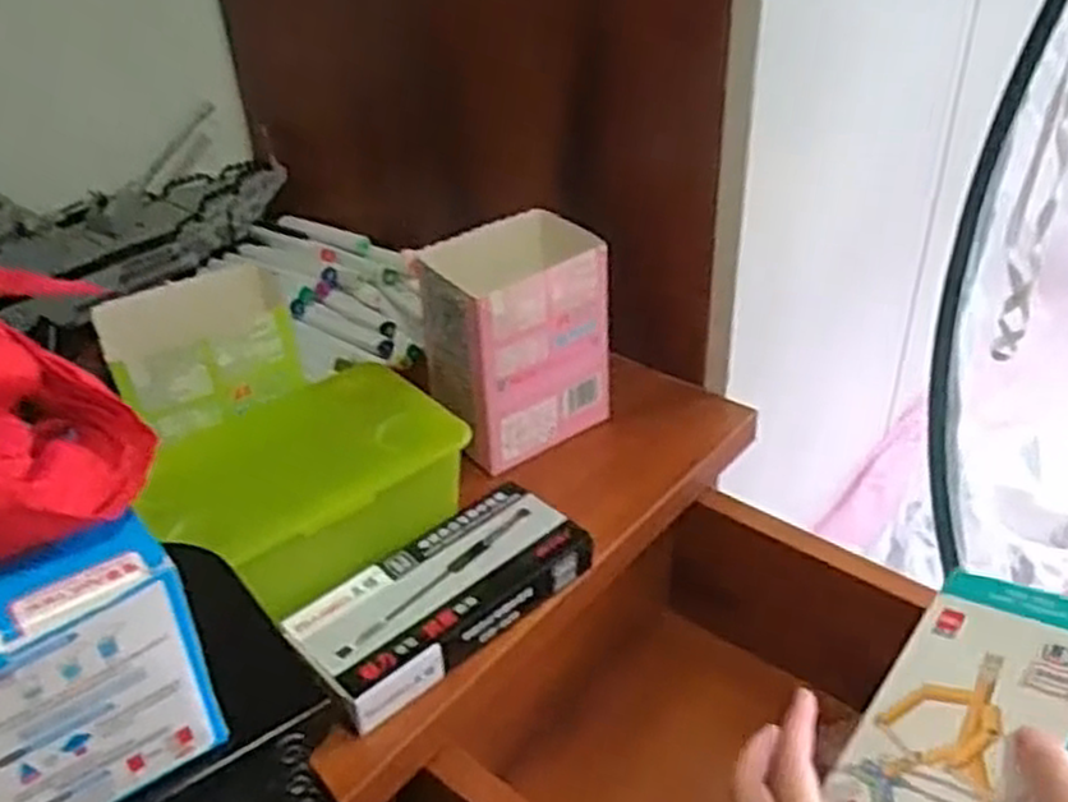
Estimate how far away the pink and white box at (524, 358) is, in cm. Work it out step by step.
Edge pixels: (508, 216), (508, 470)
Real size ≈ 15.9 cm
Size in the image = 470 − 216 = 254 px
Focal length ≈ 940 px
Distance from the camera = focal length × real size / size in the image = 940 × 15.9 / 254 = 58.8 cm
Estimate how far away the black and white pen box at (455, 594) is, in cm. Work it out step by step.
Edge pixels: (325, 685), (563, 513)
Real size ≈ 15.2 cm
Size in the image = √((563 − 325)² + (685 − 513)²) = 294 px
Distance from the camera = focal length × real size / size in the image = 940 × 15.2 / 294 = 48.6 cm
